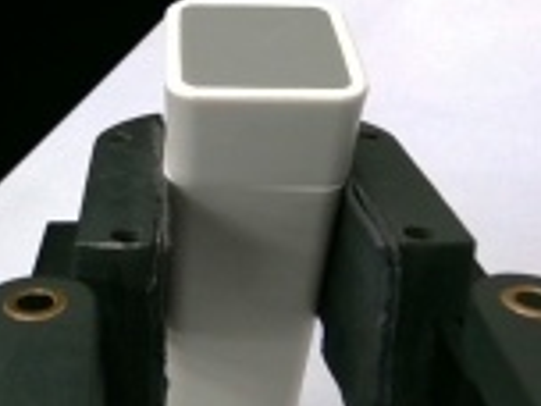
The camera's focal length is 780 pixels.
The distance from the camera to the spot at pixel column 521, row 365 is 6.6 cm.
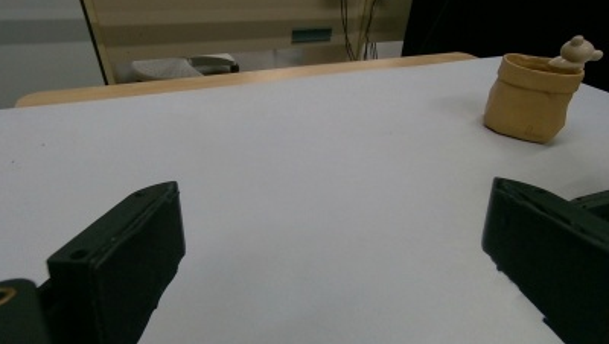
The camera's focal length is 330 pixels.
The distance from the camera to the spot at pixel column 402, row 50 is 156.3 cm.
